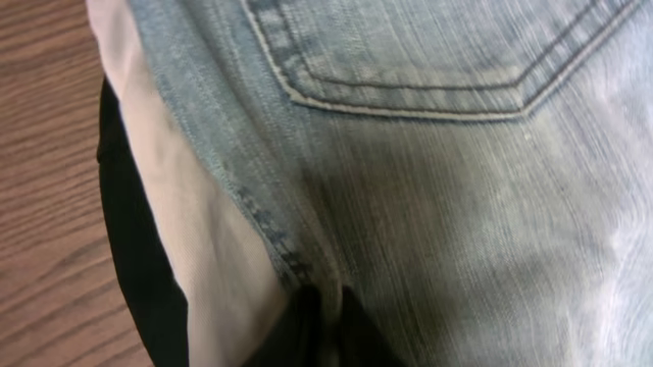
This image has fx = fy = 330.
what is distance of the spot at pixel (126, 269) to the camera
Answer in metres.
0.147
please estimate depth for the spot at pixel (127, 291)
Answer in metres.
0.148
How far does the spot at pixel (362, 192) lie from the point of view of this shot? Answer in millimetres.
111
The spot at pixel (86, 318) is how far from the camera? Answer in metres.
0.151
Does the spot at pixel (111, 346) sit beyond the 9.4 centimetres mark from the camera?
Yes
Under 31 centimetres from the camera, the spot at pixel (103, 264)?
Yes
